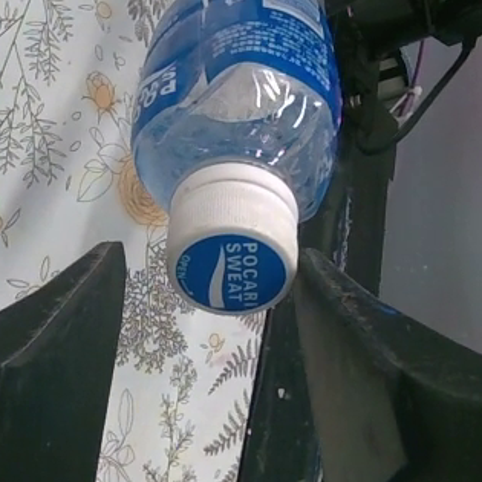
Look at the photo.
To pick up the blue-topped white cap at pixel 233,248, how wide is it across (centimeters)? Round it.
To grasp the blue-topped white cap at pixel 233,248, the gripper must open about 3 cm.
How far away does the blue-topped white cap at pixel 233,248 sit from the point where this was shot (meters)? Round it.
The z-distance from the camera to the blue-topped white cap at pixel 233,248 is 0.13 m.
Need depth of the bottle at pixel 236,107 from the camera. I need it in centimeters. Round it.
The camera sees the bottle at pixel 236,107 at a depth of 16 cm.
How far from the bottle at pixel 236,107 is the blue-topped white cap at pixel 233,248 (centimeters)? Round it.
The segment joining the blue-topped white cap at pixel 233,248 and the bottle at pixel 236,107 has a length of 4 cm.
